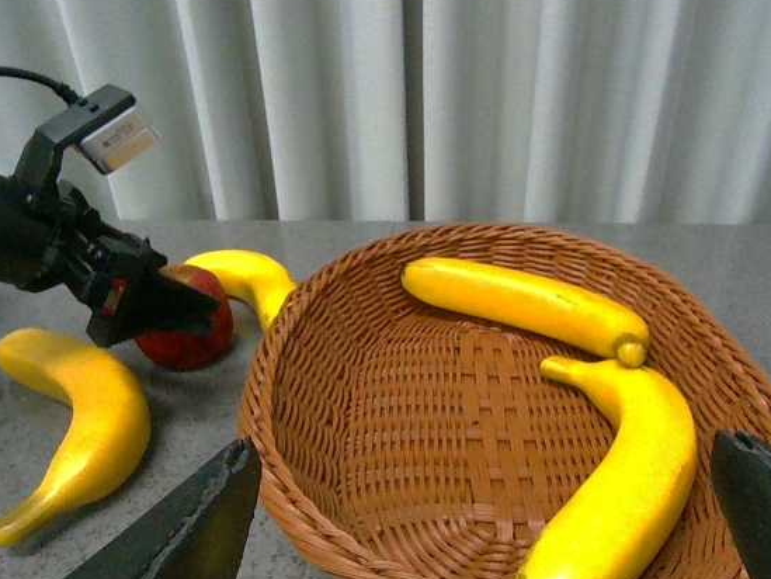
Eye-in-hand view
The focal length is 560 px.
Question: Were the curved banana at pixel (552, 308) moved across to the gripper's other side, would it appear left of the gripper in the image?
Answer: yes

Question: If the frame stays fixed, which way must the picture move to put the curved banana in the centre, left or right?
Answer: left

